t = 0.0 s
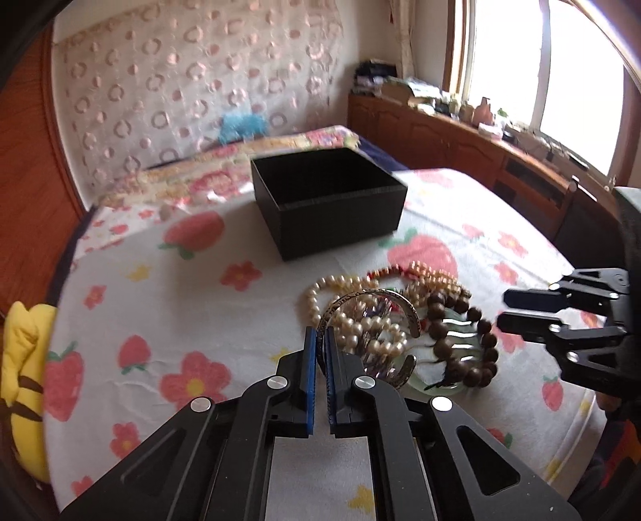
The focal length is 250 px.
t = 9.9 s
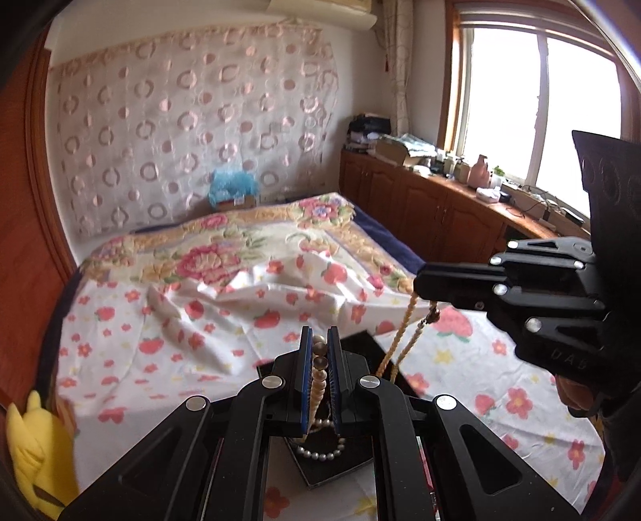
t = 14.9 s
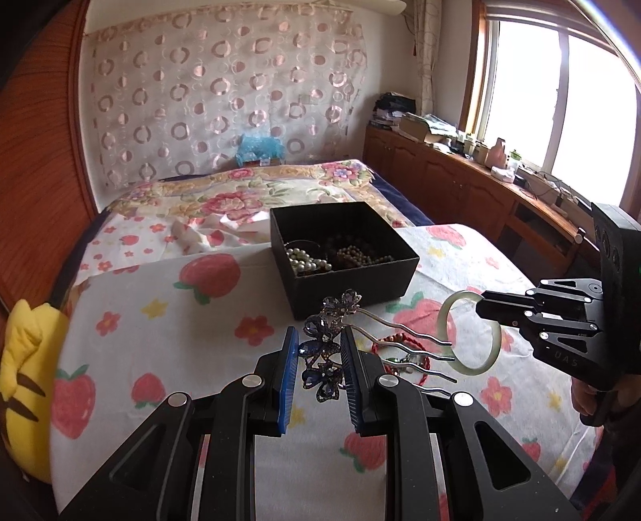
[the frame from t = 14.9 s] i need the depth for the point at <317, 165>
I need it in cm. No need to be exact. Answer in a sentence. Judging by eye, the point at <317, 165> is 134 cm from the camera.
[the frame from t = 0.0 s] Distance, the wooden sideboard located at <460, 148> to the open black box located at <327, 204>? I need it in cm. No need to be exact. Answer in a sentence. The Euclidean distance from the wooden sideboard located at <460, 148> to the open black box located at <327, 204> measures 142 cm.
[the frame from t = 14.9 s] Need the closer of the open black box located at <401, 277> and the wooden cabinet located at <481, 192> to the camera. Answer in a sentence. Of the open black box located at <401, 277> and the wooden cabinet located at <481, 192>, the camera is closer to the open black box.
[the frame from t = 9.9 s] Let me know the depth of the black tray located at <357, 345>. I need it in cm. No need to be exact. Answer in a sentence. Judging by eye, the black tray located at <357, 345> is 26 cm from the camera.
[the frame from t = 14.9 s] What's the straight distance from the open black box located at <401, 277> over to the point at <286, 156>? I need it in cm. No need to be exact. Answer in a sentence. Measured in 3D, the distance from the open black box located at <401, 277> to the point at <286, 156> is 197 cm.
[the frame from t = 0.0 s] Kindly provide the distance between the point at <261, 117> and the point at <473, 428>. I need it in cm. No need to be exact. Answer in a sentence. The distance from the point at <261, 117> to the point at <473, 428> is 214 cm.
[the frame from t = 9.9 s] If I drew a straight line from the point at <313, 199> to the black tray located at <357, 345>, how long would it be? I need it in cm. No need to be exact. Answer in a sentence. Measured in 3D, the distance from the point at <313, 199> to the black tray located at <357, 345> is 120 cm.
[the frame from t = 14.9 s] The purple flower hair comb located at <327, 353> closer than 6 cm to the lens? no
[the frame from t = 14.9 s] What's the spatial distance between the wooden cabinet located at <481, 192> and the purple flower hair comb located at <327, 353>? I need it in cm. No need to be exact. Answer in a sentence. The distance from the wooden cabinet located at <481, 192> to the purple flower hair comb located at <327, 353> is 147 cm.
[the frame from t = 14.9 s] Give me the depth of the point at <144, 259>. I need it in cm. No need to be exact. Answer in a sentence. The point at <144, 259> is at a depth of 63 cm.
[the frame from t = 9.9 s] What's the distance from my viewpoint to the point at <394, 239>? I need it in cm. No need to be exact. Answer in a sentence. The camera sees the point at <394, 239> at a depth of 113 cm.
